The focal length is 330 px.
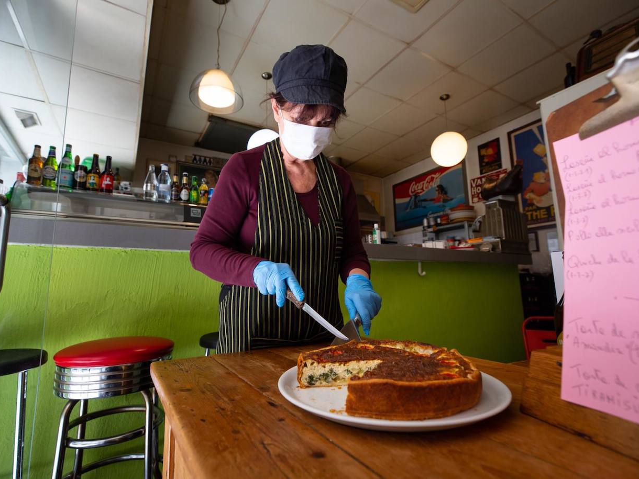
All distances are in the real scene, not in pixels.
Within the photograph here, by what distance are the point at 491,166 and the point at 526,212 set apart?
987 millimetres

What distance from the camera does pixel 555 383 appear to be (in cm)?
53

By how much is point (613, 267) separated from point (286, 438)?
1.55 ft

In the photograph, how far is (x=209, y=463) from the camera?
40 cm

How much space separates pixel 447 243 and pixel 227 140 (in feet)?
13.0

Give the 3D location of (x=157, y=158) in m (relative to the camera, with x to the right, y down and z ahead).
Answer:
(-2.84, -1.42, 5.58)

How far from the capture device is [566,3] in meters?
3.22

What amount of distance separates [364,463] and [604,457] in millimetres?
301

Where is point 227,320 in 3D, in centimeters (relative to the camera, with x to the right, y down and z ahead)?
(-35, 30, 122)

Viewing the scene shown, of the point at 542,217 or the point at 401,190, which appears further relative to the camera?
the point at 401,190

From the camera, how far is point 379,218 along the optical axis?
6549 millimetres

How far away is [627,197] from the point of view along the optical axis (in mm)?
379

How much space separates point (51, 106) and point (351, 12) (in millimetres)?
2778

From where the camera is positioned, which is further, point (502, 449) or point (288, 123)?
point (288, 123)

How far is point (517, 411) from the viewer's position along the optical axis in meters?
0.58

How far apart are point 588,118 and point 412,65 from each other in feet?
13.4

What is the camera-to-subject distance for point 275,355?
1.01 m

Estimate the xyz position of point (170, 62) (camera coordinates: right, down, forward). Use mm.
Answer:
(-1753, -2082, 3752)

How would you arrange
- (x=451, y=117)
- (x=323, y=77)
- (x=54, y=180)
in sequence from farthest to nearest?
1. (x=451, y=117)
2. (x=54, y=180)
3. (x=323, y=77)

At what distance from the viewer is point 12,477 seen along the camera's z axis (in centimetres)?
123

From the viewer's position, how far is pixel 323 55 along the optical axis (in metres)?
1.13

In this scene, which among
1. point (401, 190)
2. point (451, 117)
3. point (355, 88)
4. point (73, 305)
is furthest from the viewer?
point (401, 190)

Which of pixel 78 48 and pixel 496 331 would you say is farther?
pixel 496 331
